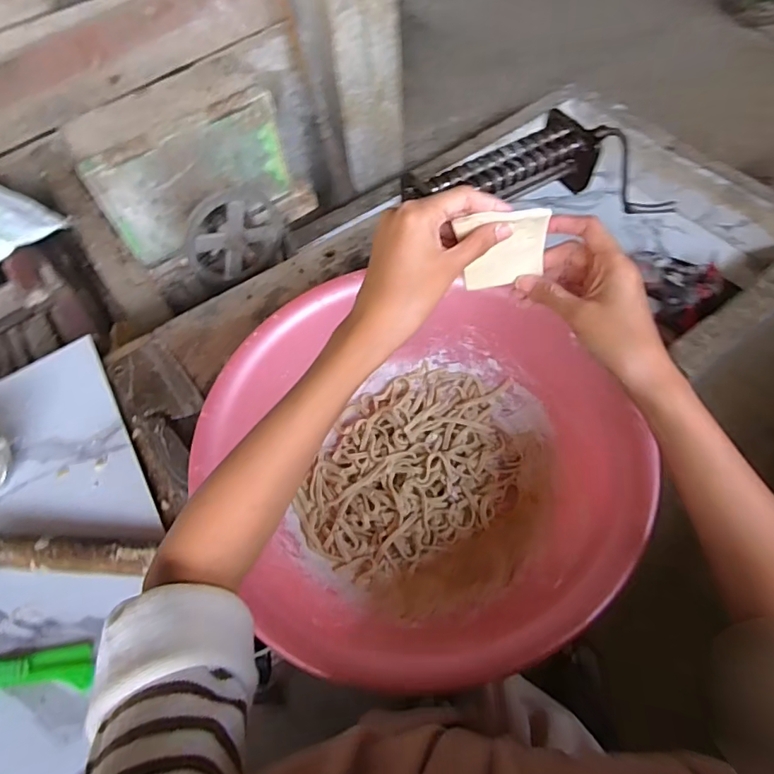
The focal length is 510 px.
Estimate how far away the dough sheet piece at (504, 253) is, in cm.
35.4
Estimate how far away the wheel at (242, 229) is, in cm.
101.1
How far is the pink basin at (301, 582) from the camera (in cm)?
51.7
